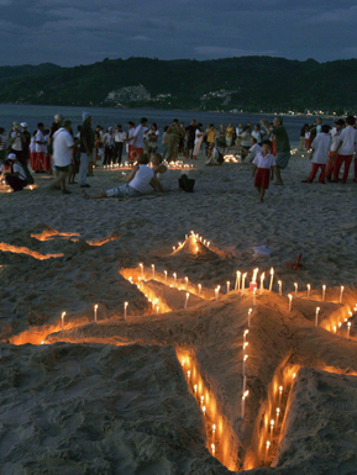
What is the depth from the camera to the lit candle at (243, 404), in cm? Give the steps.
Edge pixels: (247, 389), (242, 419)
Real size across the view ≈ 20.1 cm
Size in pixels = √((247 - 242)² + (419 - 389)²) = 30 px
Focal length ≈ 490 px
Distance = focal length × real size / size in pixels = 490 × 20.1 / 30 = 328.3 cm
